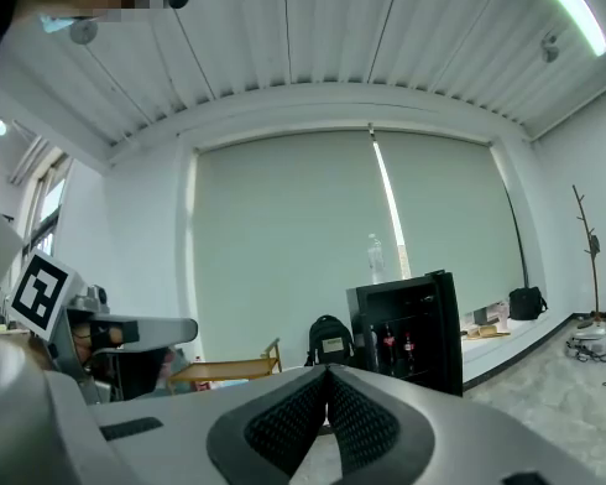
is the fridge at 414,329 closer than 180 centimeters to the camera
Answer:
yes
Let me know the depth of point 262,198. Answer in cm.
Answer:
164.0 centimeters
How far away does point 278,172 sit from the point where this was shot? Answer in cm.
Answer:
170.0 centimeters
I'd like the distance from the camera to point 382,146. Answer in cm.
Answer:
174.3 centimeters
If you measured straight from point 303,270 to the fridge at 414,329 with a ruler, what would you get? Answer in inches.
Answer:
35.7 inches
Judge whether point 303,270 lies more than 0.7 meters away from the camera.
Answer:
yes
